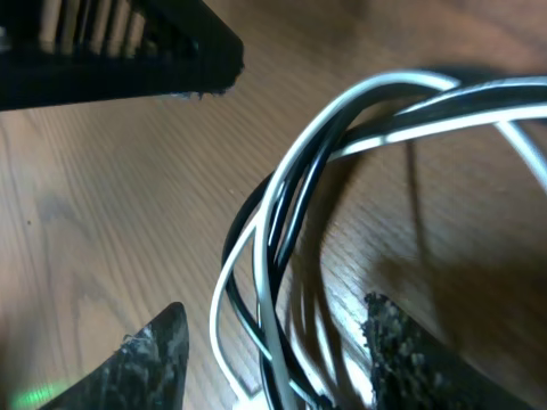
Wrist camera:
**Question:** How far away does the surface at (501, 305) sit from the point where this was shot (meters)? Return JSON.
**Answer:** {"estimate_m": 0.101}

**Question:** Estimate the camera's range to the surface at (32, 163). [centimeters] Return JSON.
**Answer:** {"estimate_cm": 32.7}

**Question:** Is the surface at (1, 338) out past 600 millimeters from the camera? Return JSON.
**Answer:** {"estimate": false}

